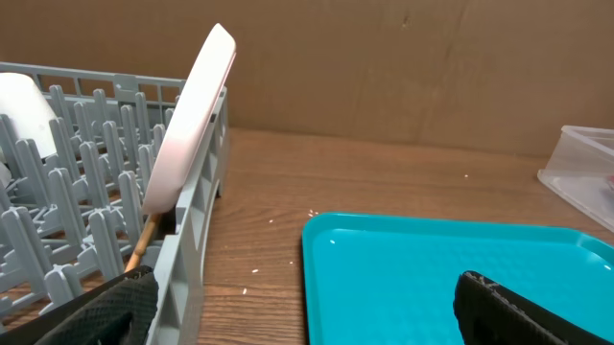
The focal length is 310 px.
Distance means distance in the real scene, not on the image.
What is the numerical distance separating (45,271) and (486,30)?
0.684m

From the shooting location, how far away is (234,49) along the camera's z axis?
0.809ft

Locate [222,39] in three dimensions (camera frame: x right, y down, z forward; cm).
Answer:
(-6.5, -10.1, 23.4)

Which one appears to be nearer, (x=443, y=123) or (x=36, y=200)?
(x=36, y=200)

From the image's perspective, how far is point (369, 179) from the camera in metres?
0.505

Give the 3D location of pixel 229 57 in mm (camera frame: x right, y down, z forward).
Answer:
(-59, -87, 236)

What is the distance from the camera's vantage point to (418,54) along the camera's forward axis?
21.98 inches

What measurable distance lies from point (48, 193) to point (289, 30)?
40.6cm

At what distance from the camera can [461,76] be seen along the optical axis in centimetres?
58.9

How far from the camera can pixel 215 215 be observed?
37.7 centimetres

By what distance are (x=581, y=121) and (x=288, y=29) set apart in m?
0.656

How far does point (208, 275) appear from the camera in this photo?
0.297 m

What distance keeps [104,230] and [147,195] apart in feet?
0.128

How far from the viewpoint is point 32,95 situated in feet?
1.134

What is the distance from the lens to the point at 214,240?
33.9 cm

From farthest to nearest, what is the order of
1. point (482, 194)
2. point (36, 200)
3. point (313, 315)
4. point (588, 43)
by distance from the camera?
point (588, 43), point (482, 194), point (36, 200), point (313, 315)

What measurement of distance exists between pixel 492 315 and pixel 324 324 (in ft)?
0.700

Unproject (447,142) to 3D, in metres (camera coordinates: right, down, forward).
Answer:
(0.299, -0.066, 0.667)

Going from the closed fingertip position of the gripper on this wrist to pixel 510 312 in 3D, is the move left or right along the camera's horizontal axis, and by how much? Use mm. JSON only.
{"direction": "right", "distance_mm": 48}

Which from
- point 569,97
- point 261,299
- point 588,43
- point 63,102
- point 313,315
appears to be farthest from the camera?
point 569,97

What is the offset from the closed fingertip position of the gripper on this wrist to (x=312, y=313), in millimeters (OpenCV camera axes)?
(4, 85, 166)

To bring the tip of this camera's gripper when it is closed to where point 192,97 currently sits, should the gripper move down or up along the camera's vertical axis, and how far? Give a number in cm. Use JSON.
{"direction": "up", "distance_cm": 8.6}

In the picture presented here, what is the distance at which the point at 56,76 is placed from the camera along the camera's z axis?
0.437 metres

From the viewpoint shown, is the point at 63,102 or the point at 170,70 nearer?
the point at 63,102

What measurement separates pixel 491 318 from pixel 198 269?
8.54 inches

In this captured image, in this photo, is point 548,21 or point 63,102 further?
point 548,21

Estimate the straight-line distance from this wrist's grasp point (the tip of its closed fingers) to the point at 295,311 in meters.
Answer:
0.203
